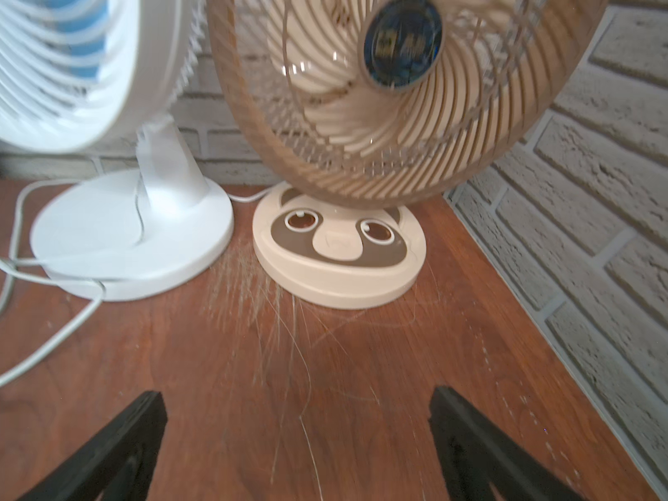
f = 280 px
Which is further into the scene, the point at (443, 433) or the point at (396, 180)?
the point at (396, 180)
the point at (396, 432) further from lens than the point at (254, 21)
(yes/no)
yes
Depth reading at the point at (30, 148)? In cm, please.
about 16.7 centimeters
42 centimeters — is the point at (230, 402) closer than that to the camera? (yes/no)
yes
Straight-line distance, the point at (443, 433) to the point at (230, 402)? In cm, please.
about 17.7 centimeters
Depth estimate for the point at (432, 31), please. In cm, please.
about 19.1 centimeters
